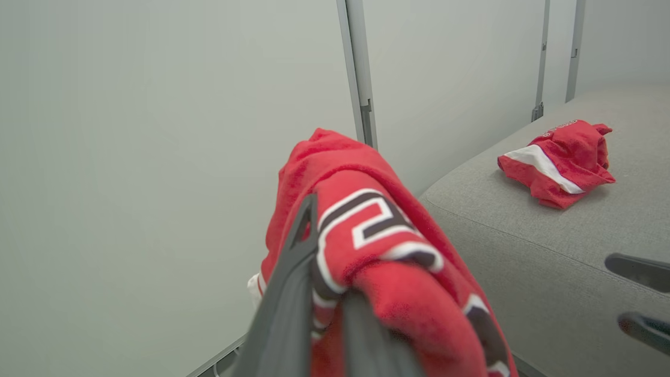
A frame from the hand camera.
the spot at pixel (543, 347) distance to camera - 45 cm
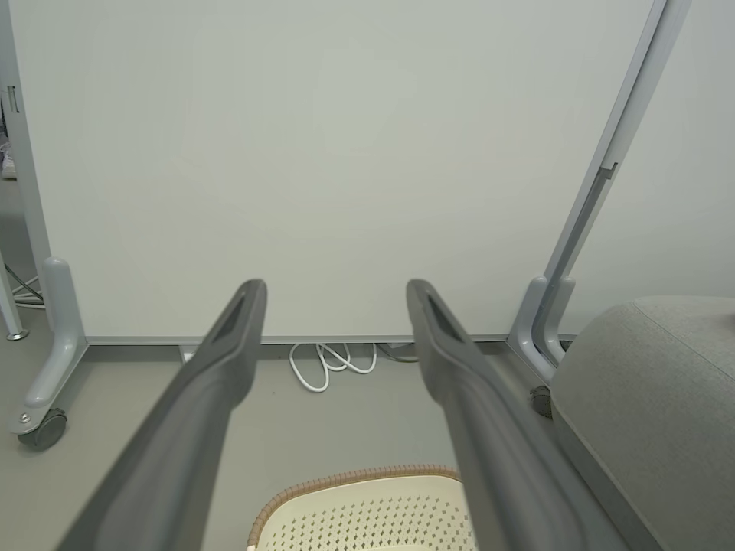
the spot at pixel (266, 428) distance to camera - 67 cm
